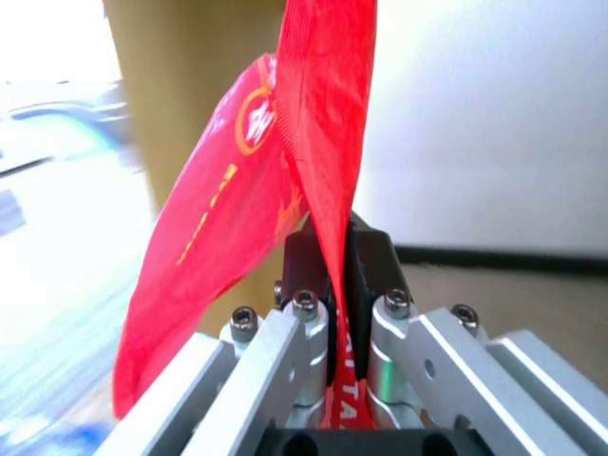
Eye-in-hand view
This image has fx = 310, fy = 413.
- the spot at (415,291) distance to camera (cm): 76
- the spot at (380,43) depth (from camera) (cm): 72
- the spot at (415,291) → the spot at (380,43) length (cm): 45
